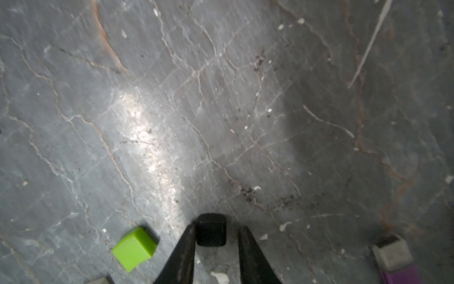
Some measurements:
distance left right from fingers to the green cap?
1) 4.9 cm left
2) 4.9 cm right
1
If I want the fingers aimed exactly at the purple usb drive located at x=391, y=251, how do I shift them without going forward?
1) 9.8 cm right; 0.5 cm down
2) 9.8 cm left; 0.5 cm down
1
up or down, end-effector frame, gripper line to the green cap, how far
0.4 cm down
